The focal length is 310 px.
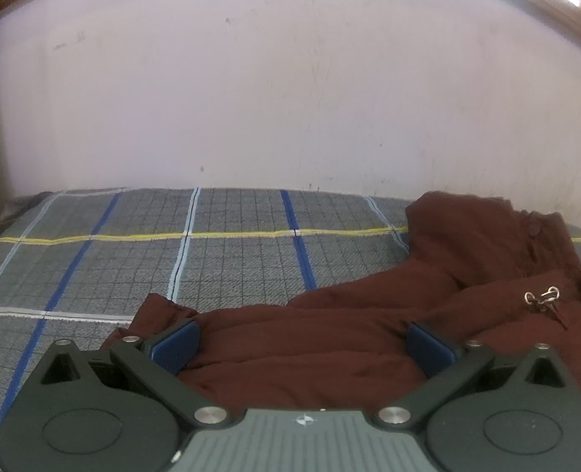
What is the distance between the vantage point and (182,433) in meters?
0.054

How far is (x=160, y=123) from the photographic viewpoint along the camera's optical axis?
1.077 feet

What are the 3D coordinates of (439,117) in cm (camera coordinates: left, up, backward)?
(-18.1, 14.9, -34.1)

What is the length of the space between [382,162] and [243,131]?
16.8 cm

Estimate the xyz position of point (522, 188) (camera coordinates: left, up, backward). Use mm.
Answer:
(-355, 79, -388)

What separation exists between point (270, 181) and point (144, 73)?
0.202 m

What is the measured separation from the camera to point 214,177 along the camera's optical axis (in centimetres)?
36.1

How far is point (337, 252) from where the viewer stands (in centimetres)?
26.2

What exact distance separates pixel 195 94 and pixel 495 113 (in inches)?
14.88

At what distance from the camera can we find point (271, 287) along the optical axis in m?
0.219

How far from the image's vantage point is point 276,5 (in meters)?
0.274

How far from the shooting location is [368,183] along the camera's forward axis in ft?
1.244

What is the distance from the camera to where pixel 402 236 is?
0.290 meters

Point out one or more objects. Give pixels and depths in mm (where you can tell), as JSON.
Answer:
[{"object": "pale wall", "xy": [308, 95], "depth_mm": 326}, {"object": "grey checked sheet", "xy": [139, 259]}, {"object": "large maroon padded jacket", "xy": [350, 339]}]

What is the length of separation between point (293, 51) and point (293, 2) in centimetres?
6.0

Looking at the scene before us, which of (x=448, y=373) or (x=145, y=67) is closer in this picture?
(x=448, y=373)

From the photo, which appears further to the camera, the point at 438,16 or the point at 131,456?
the point at 438,16

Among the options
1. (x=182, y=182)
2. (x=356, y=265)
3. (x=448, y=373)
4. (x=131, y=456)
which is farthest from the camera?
(x=182, y=182)
